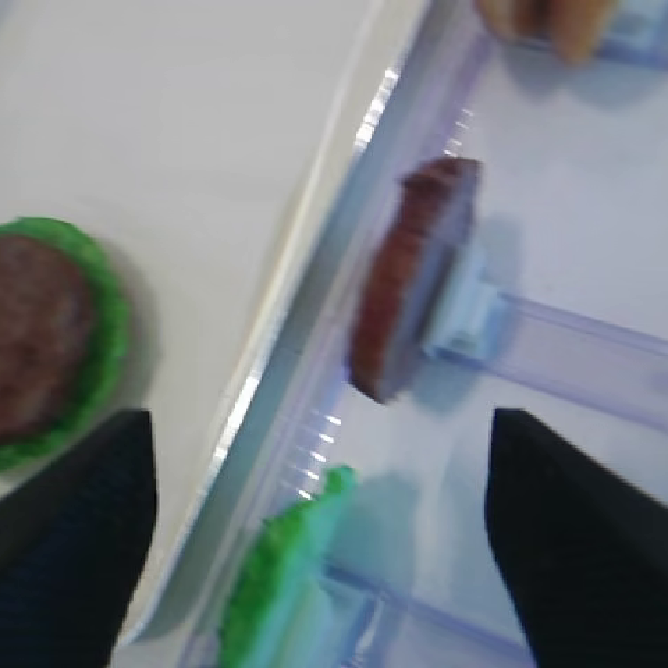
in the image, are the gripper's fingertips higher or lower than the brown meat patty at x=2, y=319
lower
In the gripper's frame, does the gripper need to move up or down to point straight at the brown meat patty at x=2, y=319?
down
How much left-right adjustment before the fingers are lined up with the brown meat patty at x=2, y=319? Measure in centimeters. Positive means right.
-13.2
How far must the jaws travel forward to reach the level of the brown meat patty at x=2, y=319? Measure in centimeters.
16.1
